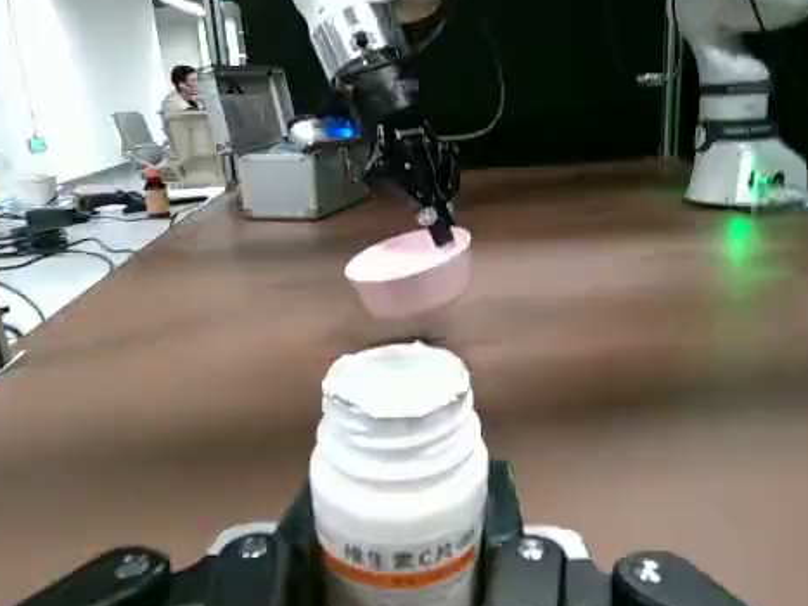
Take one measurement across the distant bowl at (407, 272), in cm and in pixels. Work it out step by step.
Actual span: about 11.3 cm
Edges: (356, 292), (469, 254)
Apparent span = sqrt((469 - 356)^2 + (292 - 254)^2) = 119 px
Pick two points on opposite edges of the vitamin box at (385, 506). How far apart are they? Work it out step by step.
Actual span: about 3.1 cm
Edges: (312, 506), (485, 506)
Apparent span = 485 - 312 = 173 px
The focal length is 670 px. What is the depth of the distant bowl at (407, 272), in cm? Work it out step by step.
Distance from the camera = focal length * actual span / apparent span = 670 * 11.3 / 119 = 63.6 cm
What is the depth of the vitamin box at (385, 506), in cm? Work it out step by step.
Distance from the camera = focal length * actual span / apparent span = 670 * 3.1 / 173 = 12.0 cm
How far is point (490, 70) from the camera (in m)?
1.70
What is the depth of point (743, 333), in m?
0.59
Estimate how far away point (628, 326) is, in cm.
61.8
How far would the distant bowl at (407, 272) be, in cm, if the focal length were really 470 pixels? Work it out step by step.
Distance from the camera = focal length * actual span / apparent span = 470 * 11.3 / 119 = 44.6 cm
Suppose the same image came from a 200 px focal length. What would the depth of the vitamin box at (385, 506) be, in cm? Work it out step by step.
Distance from the camera = focal length * actual span / apparent span = 200 * 3.1 / 173 = 3.6 cm
